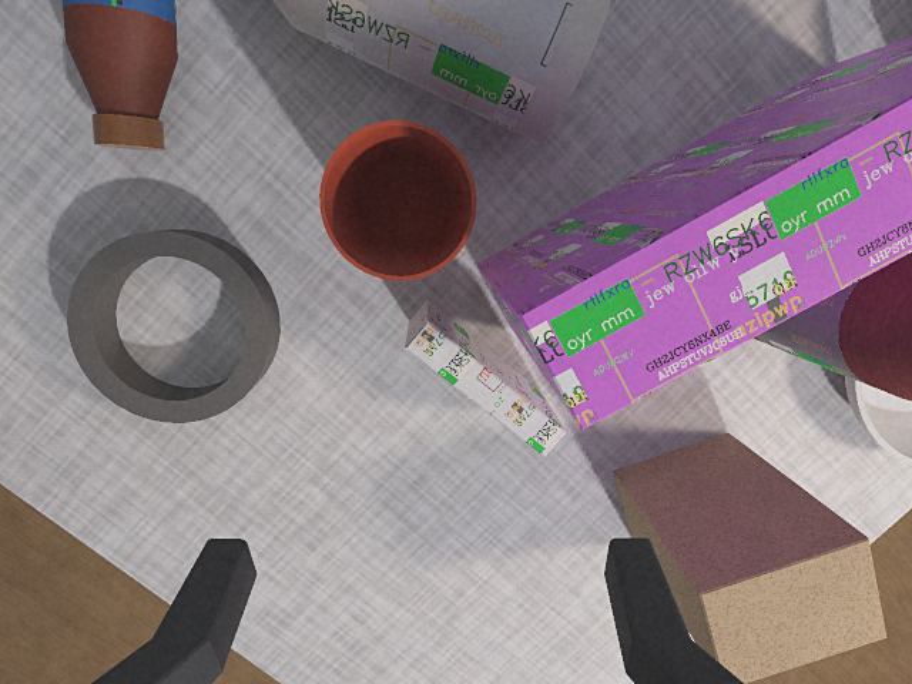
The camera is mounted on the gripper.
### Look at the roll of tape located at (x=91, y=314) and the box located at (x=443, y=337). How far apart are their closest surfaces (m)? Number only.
0.072

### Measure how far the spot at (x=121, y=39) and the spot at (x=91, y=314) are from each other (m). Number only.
0.132

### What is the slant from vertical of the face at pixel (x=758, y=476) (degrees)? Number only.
0

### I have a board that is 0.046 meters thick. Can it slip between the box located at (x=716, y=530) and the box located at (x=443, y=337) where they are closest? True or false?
True.

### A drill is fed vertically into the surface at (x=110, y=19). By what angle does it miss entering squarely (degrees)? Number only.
13

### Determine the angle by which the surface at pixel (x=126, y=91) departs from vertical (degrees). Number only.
60

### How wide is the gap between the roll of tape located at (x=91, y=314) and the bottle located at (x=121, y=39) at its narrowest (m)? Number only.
0.039

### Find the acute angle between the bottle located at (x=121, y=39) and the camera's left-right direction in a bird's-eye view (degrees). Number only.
87

